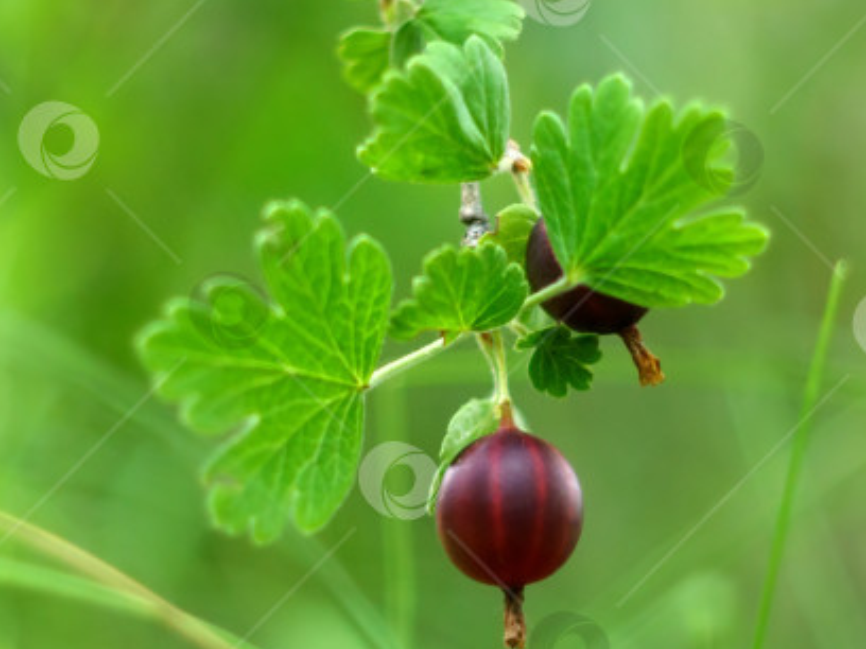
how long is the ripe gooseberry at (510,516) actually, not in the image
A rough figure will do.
1 inch
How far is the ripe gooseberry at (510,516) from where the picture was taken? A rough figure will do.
9 inches
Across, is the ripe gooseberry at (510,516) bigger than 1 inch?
Nope
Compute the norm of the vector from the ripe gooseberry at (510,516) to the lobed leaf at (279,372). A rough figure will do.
1 inch
